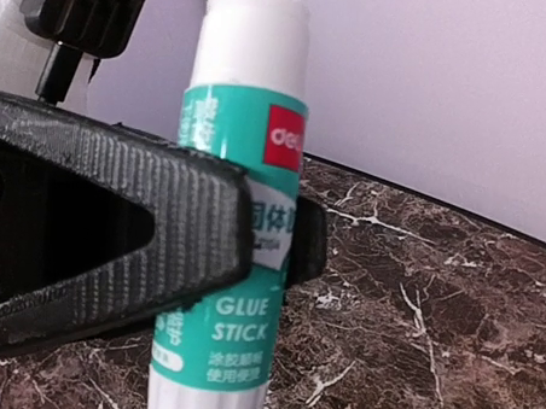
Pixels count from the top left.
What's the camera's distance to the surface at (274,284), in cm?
6.8 centimeters
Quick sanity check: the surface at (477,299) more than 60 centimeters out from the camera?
no
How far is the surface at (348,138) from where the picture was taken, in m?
0.714 meters
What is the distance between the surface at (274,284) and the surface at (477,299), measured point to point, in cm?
46.1 centimeters
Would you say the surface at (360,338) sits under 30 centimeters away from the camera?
no
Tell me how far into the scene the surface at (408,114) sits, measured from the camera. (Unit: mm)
595 millimeters
